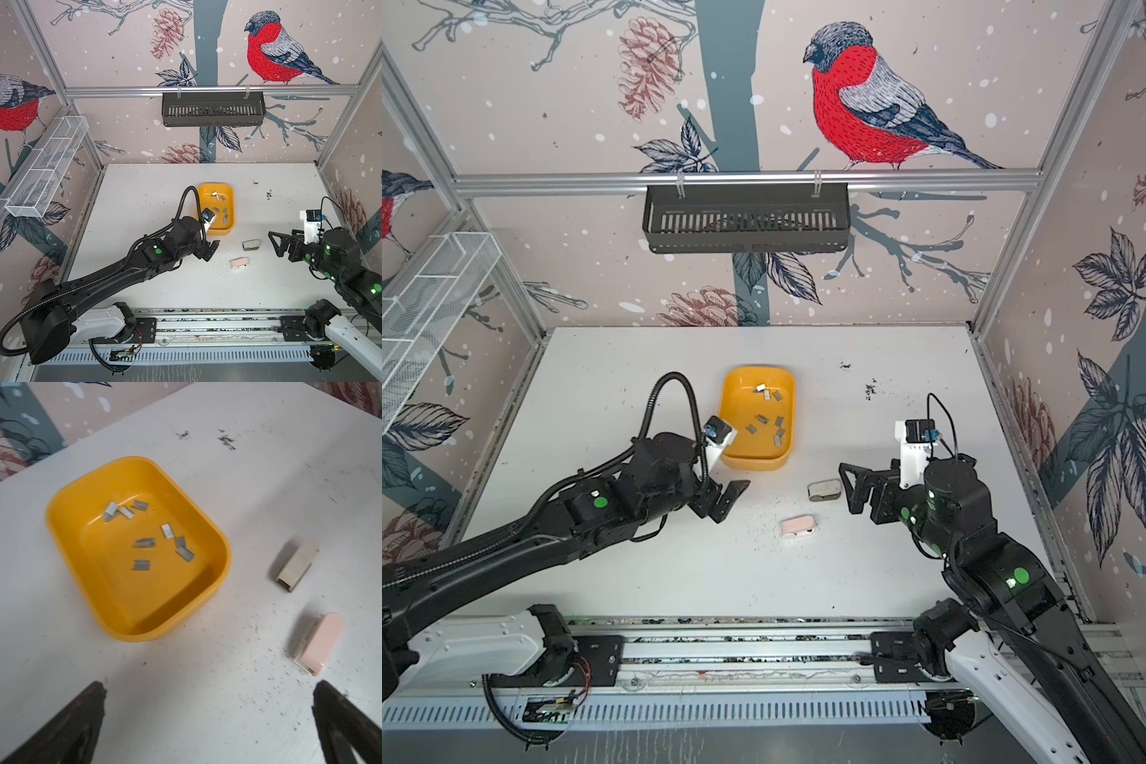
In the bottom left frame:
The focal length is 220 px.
- Lateral shift needed to align the end effector with the white stapler located at [296, 565]?
- 11.6 cm to the right
- Lateral shift needed to align the end effector with the yellow tray located at [134, 636]?
- 6.8 cm to the left
- Lateral shift needed to align the end effector with the pink stapler located at [321, 643]?
- 12.4 cm to the right
- I want to know how far the pink stapler located at [321, 643] is from the camera.
- 23.1 cm
